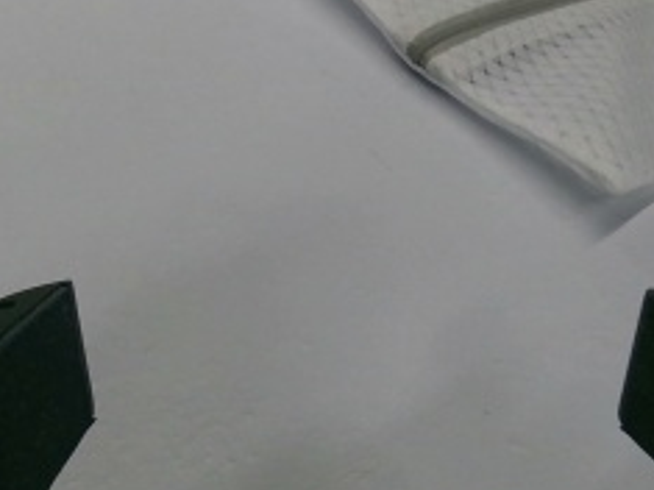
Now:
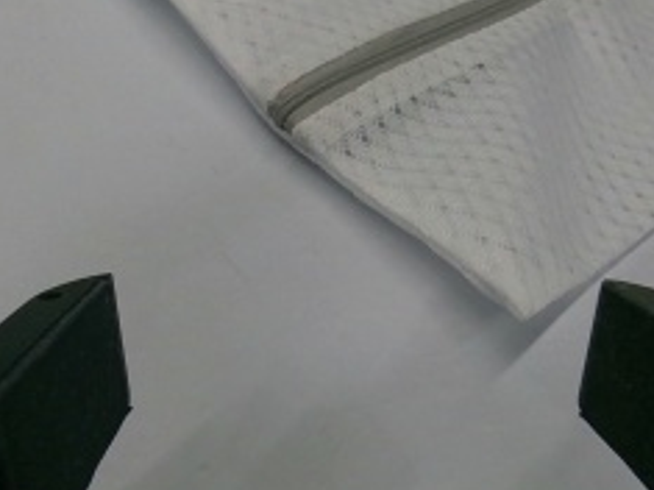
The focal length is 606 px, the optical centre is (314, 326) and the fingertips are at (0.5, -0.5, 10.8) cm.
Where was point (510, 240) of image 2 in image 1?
[608, 139]
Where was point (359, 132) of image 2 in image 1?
[481, 67]
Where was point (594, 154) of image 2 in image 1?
out of view
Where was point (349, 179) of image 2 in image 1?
[472, 99]
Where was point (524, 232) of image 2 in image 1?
[619, 135]
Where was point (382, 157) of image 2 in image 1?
[500, 85]
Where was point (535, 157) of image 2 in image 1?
[628, 88]
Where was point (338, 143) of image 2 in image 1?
[464, 73]
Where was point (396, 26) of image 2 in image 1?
out of view
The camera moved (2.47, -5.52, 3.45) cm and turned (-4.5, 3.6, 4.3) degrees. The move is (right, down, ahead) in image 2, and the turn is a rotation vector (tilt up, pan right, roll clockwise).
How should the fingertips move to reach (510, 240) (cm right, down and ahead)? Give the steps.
Same point in image 1: (608, 139)
Lens distortion: small
Corrected for the turn = (608, 139) rotated by (4.5, -3.6, -4.3) degrees = (554, 71)
Shift in y = 71 - 240 = -169 px
Pixels from centre = 71 - 326 = -255 px
Depth = (focal length * move down - pixels from centre * move ahead) / shift = (606 * (-5.52) - (-255) * 3.45) / (-169) = (-3345.12 - (-879.75)) / (-169) = -2465.37 / (-169) = 14.6 cm
Right of the camera = (x - centre x) * depth / focal length = (510 - 314) * 14.6 / 606 = 4.7 cm
Down from the camera = (y - centre y) * depth / focal length = (240 - 326) * 14.6 / 606 = -2.1 cm
Offset = (right, down, depth) - fingertips = (4.7, -2.1, 14.6) - (0.5, -0.5, 10.8) = (4.2, -1.6, 3.8) cm
Would closing now pinch that exact spot? no
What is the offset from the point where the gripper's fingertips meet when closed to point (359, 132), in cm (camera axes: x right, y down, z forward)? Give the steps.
Same point in image 1: (481, 67)
Lens distortion: small
Corrected for the turn = (481, 67) rotated by (4.5, -3.6, -4.3) degrees = (424, 2)
Shift in y = 2 - 132 = -130 px
Pixels from centre = 2 - 326 = -324 px
Depth = (focal length * move down - pixels from centre * move ahead) / shift = (606 * (-5.52) - (-324) * 3.45) / (-130) = (-3345.12 - (-1117.8)) / (-130) = -2227.32 / (-130) = 17.1 cm
Right of the camera = (x - centre x) * depth / focal length = (359 - 314) * 17.1 / 606 = 1.3 cm
Down from the camera = (y - centre y) * depth / focal length = (132 - 326) * 17.1 / 606 = -5.5 cm
Offset = (right, down, depth) - fingertips = (1.3, -5.5, 17.1) - (0.5, -0.5, 10.8) = (0.8, -5.0, 6.3) cm
Would closing now pinch that exact spot? no
